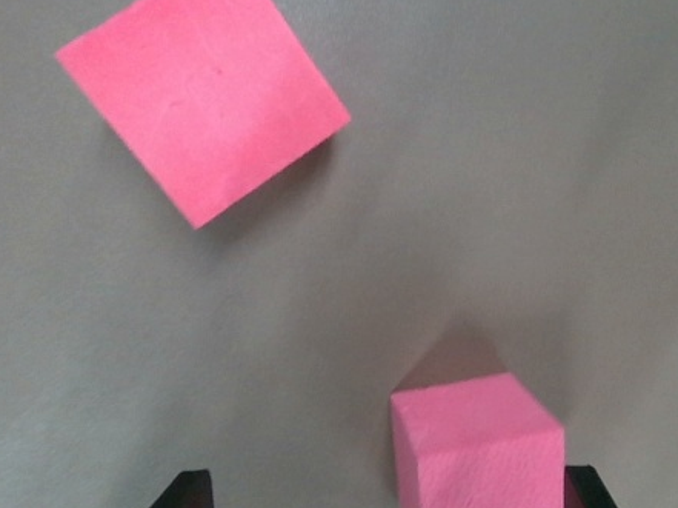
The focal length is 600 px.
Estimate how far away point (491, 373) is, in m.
0.28
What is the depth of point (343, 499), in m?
0.28
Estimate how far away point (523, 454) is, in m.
0.23
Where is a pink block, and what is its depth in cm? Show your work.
Location: (197, 73)
Edges: (124, 141), (288, 27)
Span in pixels = √((288 − 124)² + (141 − 27)²) = 200 px
Actual span ≈ 5.9 cm
Distance = focal length × actual span / span in pixels = 600 × 5.9 / 200 = 17.7 cm
